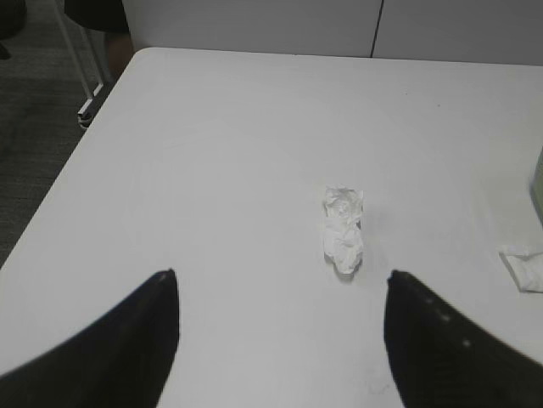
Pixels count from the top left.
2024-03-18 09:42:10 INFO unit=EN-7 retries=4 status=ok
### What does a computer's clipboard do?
It temporarily holds copied or cut data so that it can be pasted somewhere else.

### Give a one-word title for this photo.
Tabletop

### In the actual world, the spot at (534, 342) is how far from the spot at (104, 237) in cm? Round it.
39 cm

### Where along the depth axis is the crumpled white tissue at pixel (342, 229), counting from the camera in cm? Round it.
41 cm

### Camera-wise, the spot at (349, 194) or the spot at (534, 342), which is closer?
the spot at (534, 342)

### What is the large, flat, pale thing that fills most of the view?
A white table

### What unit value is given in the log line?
The unit value in the log line is EN-7.

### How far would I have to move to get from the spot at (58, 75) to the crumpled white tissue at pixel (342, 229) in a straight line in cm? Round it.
159 cm

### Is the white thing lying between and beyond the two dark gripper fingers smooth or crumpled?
Crumpled

